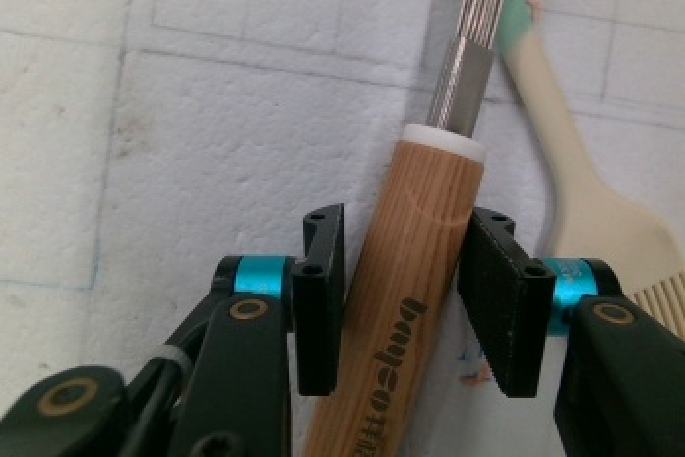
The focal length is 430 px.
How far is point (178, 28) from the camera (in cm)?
11.0
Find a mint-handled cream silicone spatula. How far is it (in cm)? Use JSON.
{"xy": [607, 229], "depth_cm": 10.9}
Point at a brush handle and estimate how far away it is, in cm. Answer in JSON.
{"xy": [434, 178], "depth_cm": 8.3}
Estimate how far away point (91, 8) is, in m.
0.109
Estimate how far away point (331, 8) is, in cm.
11.0
